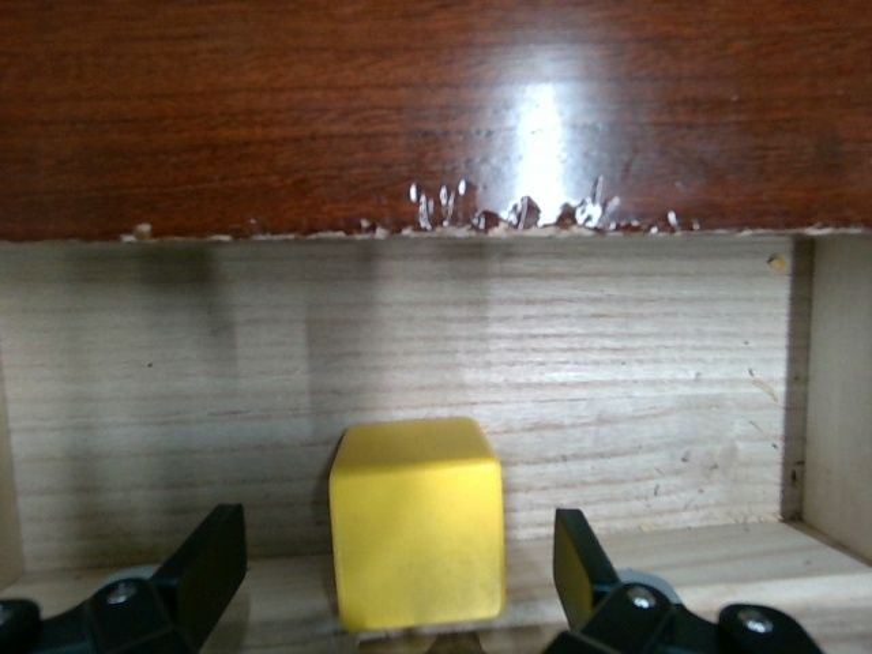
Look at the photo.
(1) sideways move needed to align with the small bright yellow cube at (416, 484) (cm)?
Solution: 0.4 centimetres to the right, approximately.
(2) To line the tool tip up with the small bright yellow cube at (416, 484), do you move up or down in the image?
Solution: Head up to aim at the small bright yellow cube at (416, 484).
